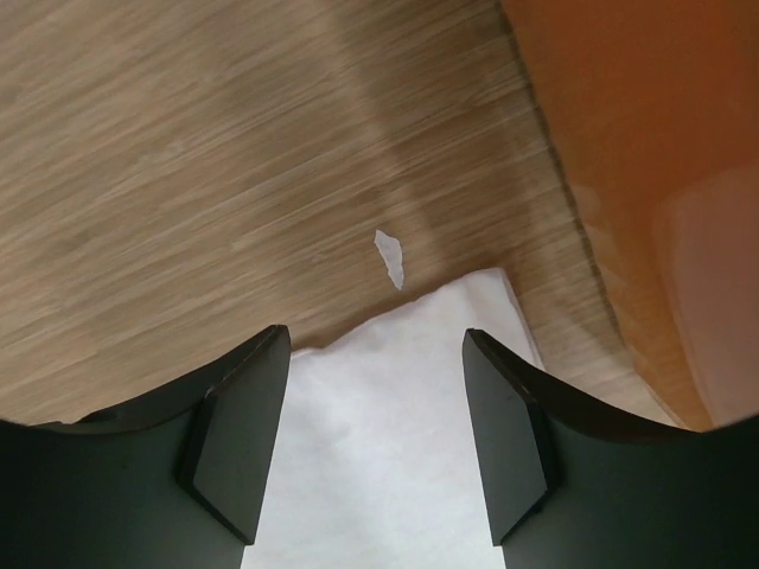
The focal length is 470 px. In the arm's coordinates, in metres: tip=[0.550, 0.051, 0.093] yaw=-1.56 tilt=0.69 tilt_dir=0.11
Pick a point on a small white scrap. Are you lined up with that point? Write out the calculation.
Small white scrap: at (389, 256)
Going straight down, the gripper lands at: (388, 294)
Offset right in the picture ≈ 0.000 m
Offset up in the picture ≈ 0.017 m
Picture right, in the arm's axes = (cos(yaw), sin(yaw)) = (cos(-1.56), sin(-1.56)) = (0.011, -1.000)
Picture up, in the arm's axes = (-sin(yaw), cos(yaw)) = (1.000, 0.011)
Move = offset right × picture right + offset up × picture up = 0.000 × (0.011, -1.000) + 0.017 × (1.000, 0.011) = (0.017, 0.000) m
Goal = tip + move = (0.550, 0.051) + (0.017, 0.000) = (0.567, 0.051) m
Distance to move = √(0.017² + 0.000²) = 0.017 m
Lined up (within 0.02 m)? 0.017 < 0.02, so yes
